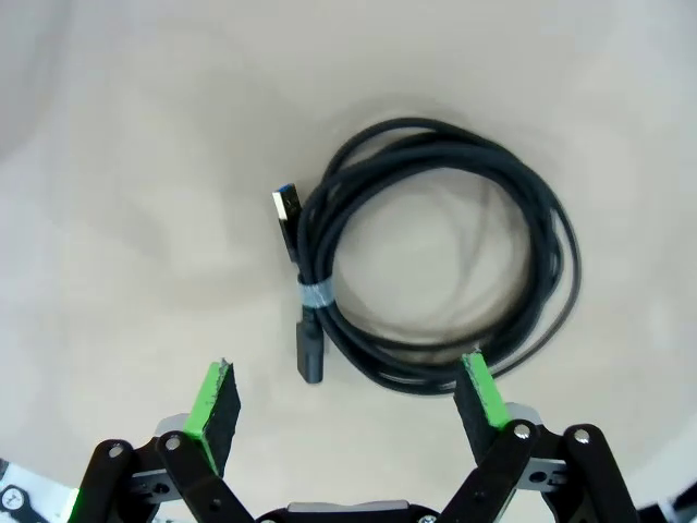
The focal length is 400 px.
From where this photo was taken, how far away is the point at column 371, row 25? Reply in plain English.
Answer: About 0.146 meters from the camera.
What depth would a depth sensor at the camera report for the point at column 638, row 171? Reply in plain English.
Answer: Maybe 0.175 meters.
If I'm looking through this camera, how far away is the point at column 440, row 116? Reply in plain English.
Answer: About 0.163 meters from the camera.
